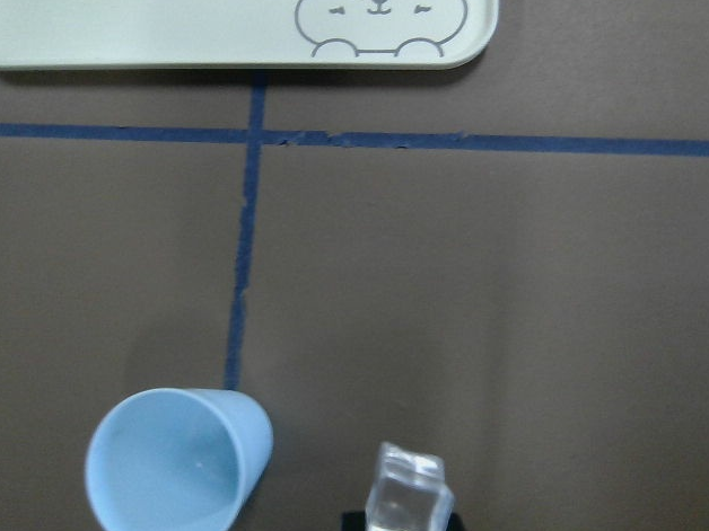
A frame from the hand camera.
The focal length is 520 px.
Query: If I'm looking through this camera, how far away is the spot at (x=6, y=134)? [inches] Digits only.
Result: 14.6
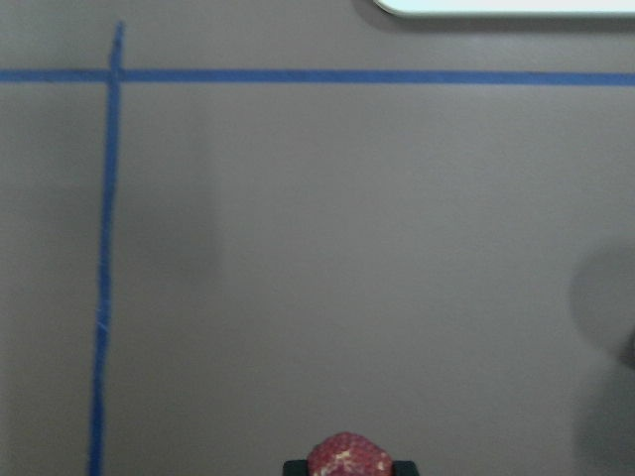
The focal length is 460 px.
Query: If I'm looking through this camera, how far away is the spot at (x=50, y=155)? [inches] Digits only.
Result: 12.8
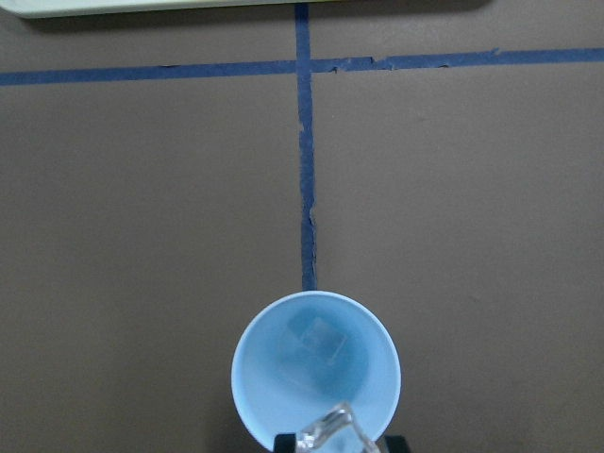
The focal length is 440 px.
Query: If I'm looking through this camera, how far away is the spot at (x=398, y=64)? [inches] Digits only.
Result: 11.9
